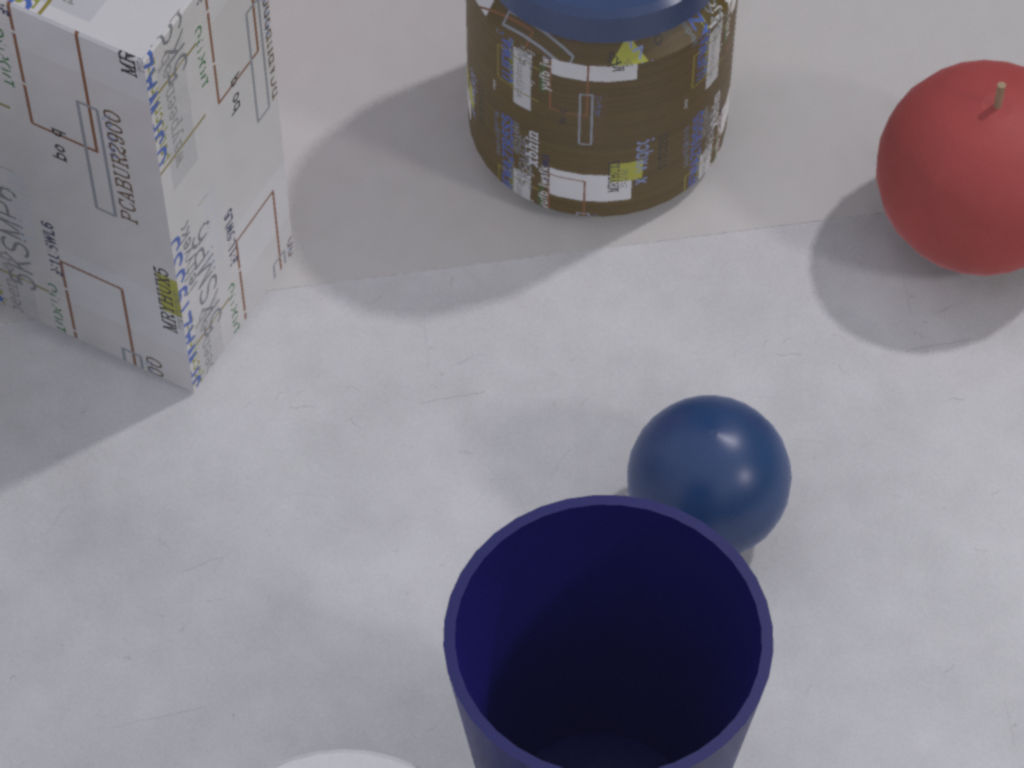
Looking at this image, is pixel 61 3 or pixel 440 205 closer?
pixel 61 3

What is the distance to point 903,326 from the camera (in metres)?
1.003

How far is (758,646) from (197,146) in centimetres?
22.4

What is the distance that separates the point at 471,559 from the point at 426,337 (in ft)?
0.601

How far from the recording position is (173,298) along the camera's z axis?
94.8 cm

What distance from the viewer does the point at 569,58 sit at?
956 mm

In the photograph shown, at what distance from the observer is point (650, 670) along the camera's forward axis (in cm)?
89.0

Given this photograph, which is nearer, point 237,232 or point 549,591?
point 549,591

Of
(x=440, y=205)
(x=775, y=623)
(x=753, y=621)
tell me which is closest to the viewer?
(x=753, y=621)

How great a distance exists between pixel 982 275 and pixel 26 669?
0.320 metres

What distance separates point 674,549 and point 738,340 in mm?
168

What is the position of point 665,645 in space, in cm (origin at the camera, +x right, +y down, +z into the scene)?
(4.2, 7.2, 87.8)

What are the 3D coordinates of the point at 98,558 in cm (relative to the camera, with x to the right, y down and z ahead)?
(-12.4, 5.3, 95.7)

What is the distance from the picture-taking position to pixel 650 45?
0.956 metres

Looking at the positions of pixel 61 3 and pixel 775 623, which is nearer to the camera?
pixel 61 3

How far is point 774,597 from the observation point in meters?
0.949

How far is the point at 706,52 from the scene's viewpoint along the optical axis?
97.2 cm

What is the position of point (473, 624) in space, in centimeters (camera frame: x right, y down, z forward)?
(-1.0, 6.3, 83.8)

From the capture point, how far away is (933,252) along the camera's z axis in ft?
3.240

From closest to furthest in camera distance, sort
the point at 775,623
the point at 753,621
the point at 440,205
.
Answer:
the point at 753,621
the point at 775,623
the point at 440,205

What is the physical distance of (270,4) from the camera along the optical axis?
1.075m

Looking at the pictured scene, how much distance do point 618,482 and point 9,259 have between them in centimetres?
20.0
